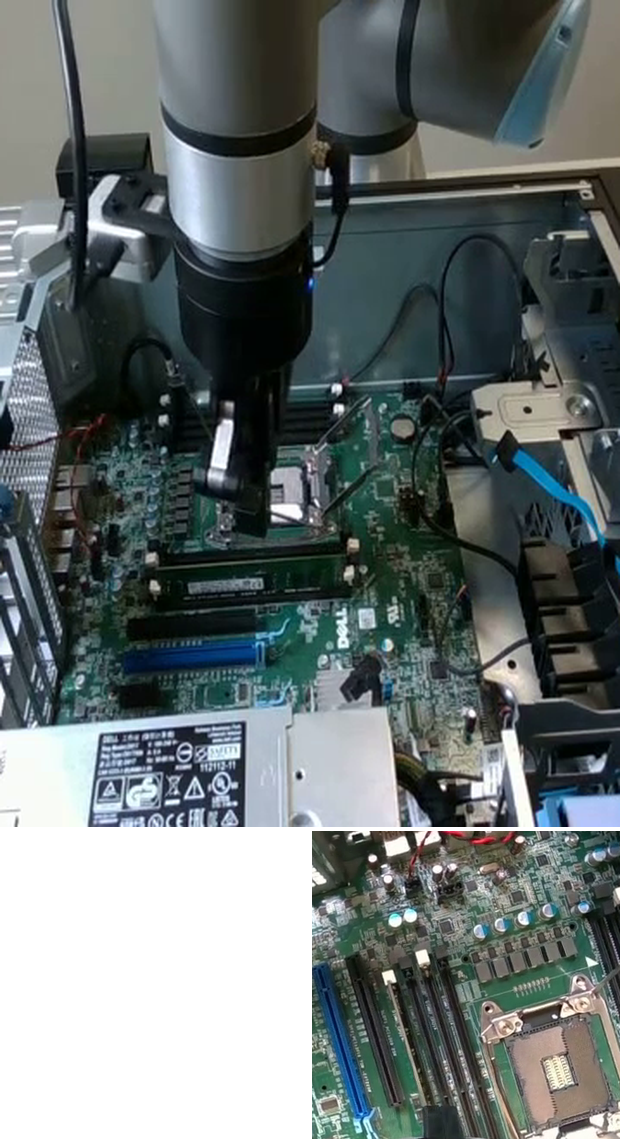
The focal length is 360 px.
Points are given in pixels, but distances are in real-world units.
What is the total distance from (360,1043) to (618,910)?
0.17 meters

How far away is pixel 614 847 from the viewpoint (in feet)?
0.73

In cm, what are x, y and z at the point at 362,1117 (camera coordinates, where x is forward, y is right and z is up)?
(19.6, -5.8, -7.4)

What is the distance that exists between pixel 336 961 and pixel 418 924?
0.06m

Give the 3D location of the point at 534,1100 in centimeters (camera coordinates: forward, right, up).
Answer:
(21.9, 3.9, -6.8)

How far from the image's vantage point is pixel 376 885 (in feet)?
0.70

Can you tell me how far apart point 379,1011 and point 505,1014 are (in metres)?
0.07

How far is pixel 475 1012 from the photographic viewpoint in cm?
21.8

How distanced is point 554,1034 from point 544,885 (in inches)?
3.50

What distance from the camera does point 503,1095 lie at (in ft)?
0.71

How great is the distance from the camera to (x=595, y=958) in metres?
0.23

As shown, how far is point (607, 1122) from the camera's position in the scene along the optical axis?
8.73 inches

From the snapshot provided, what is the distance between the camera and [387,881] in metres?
0.20

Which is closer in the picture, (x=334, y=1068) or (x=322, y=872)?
(x=322, y=872)

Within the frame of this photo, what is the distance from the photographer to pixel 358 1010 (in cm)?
20.9

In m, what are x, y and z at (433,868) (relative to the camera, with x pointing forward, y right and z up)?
(0.205, -0.019, 0.067)

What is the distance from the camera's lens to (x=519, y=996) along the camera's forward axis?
221 mm

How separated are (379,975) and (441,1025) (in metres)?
0.05

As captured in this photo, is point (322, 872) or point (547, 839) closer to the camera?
point (322, 872)

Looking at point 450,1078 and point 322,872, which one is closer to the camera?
point 322,872
